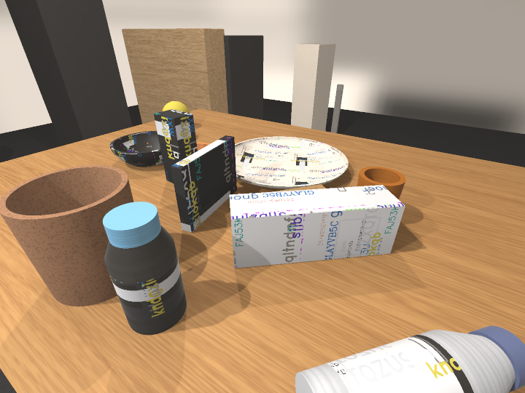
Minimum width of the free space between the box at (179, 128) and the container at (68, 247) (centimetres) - 11.2 centimeters
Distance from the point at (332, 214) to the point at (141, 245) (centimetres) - 14.6 centimeters
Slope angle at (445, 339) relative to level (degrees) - 24 deg
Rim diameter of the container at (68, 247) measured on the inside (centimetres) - 7.1 centimeters
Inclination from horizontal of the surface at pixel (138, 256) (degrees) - 65 deg
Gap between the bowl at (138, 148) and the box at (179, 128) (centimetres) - 3.3 centimeters
